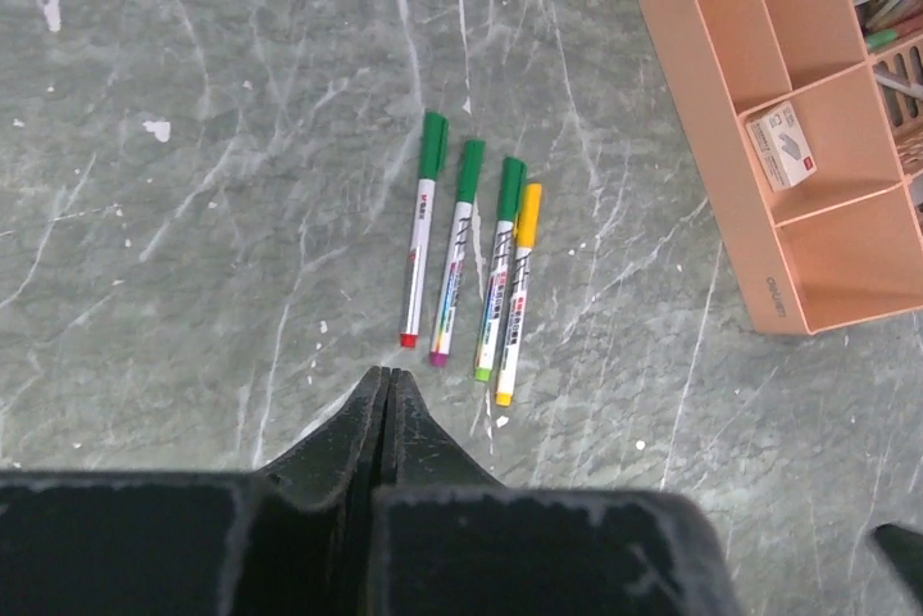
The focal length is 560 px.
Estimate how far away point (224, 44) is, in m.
0.301
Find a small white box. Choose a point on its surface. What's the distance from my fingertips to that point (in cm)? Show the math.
Where the fingertips would meet: pixel (392, 376), depth: about 14.9 cm
Small white box: pixel (782, 141), depth: about 38.0 cm
Ahead = object depth - fingertip depth = 38.0 - 14.9 = 23.1 cm
Right of the fingertips: about 26.1 cm
Down from the fingertips: about -13.5 cm
Distance = sqrt(ahead^2 + right^2 + down^2) = sqrt(23.1^2 + 26.1^2 + (-13.5)^2) = 37.4 cm
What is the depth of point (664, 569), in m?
0.031
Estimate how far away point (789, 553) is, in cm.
43.7
